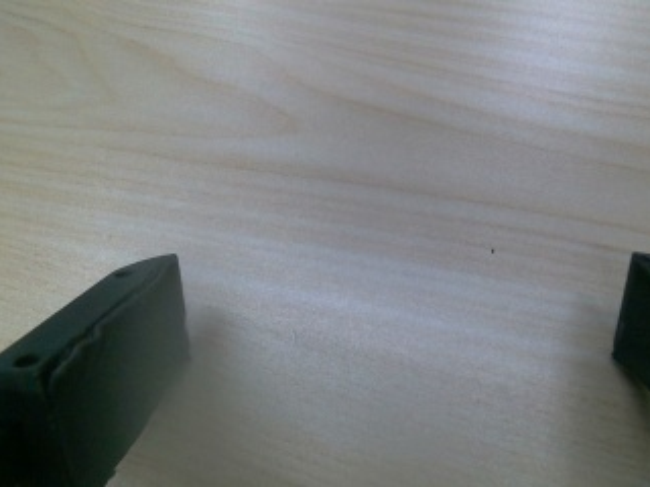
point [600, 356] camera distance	9.2cm
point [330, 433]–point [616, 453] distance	5.9cm
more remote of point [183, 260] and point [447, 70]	point [447, 70]
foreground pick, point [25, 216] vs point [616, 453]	point [616, 453]
